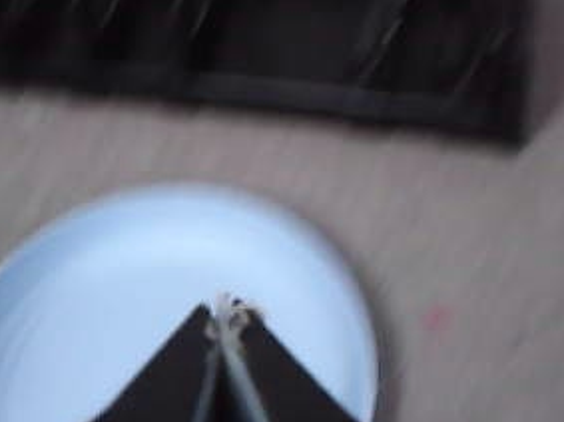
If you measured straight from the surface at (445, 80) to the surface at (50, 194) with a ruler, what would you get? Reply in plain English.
Around 8.8 inches, point to point.
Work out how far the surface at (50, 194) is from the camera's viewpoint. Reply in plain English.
The camera is 19.5 inches from the surface at (50, 194).
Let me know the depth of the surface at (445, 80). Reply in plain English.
19.0 inches, roughly.
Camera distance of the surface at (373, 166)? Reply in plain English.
About 18.8 inches from the camera.
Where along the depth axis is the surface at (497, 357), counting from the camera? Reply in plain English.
It's 16.2 inches away.
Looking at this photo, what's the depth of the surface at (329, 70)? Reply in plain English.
Estimated at 19.9 inches.
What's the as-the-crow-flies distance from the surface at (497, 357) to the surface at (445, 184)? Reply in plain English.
My estimate is 3.8 inches.
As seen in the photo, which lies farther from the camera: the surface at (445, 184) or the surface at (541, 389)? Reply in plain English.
My answer is the surface at (445, 184).
